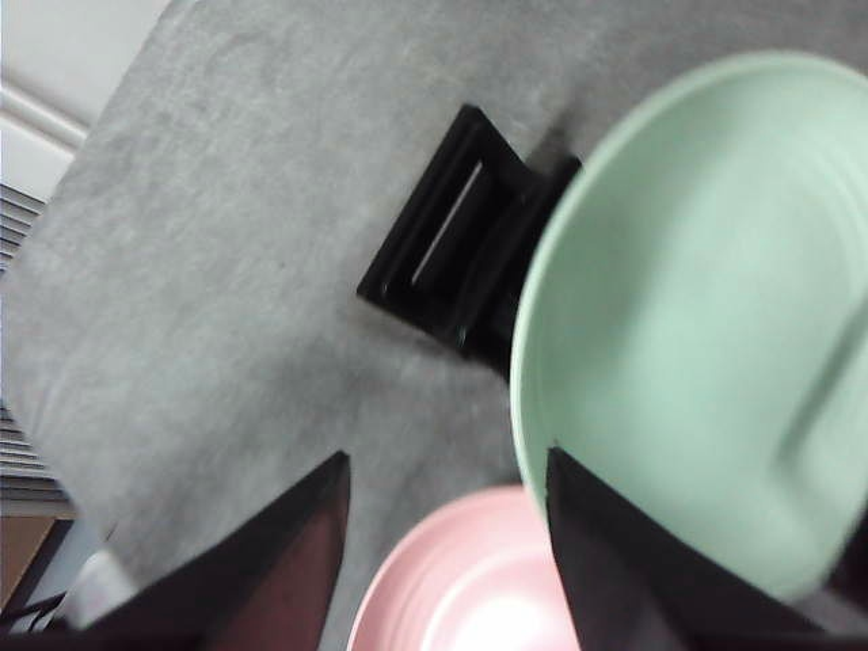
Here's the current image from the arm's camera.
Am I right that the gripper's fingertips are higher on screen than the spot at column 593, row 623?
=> Yes.
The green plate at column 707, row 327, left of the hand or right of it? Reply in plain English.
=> The answer is right.
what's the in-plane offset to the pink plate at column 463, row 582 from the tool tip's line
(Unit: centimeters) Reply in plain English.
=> About 0.9 cm right and 17.7 cm down.
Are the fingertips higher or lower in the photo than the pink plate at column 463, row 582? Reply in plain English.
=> In the photo, the fingertips appear higher than the pink plate at column 463, row 582.
